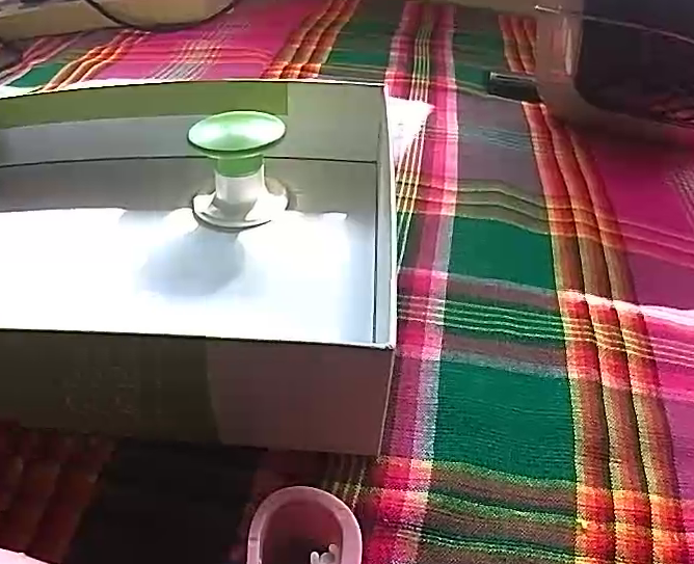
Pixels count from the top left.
Q1. I'd like the distance from the camera to the shallow open box seen at (57,366). [cm] Just the number.
A1. 13.3

Q2. Depth estimate for the small heater seen at (649,12), please. [cm] Just the number.
A2. 27.1

Q3. Which is at a greater distance from the camera, the surface at (228,96) or the pink clip seen at (307,563)?
A3. surface at (228,96)

Q4. Order the surface at (294,318) and the surface at (174,531) by distance to the camera: which is closest?
A4. surface at (174,531)

Q5. Give an estimate of the distance between the surface at (318,233) and the pink clip seen at (307,563). [cm] Just the number.
A5. 12.4

Q6. What is the distance between the camera and the surface at (238,396)? [cm] Just the number.
A6. 13.7

